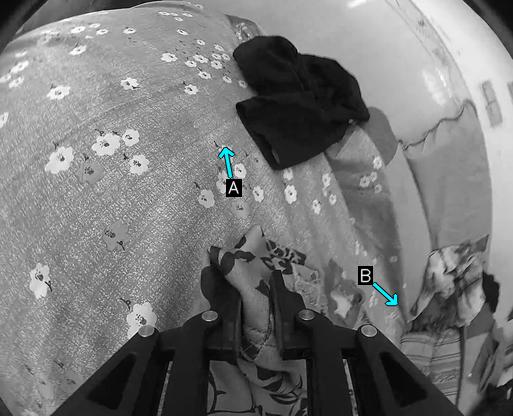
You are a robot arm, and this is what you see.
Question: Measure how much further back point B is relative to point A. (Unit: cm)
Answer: around 27.9 cm

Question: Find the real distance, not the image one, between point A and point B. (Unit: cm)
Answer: around 67.1 cm

